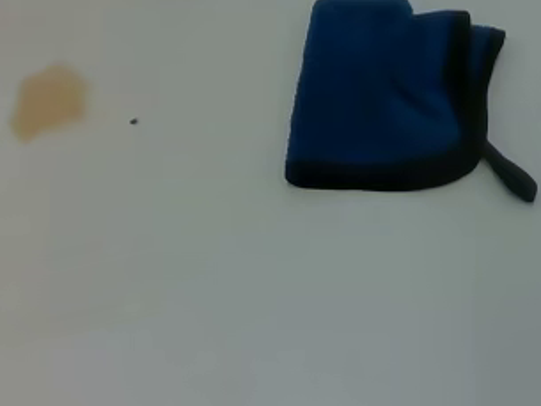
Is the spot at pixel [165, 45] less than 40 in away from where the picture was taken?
yep
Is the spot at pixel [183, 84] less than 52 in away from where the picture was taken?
yep
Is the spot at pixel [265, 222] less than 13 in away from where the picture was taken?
nope
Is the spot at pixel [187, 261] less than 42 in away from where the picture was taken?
yep
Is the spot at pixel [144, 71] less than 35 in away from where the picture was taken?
yep
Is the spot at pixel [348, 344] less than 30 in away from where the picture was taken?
yep
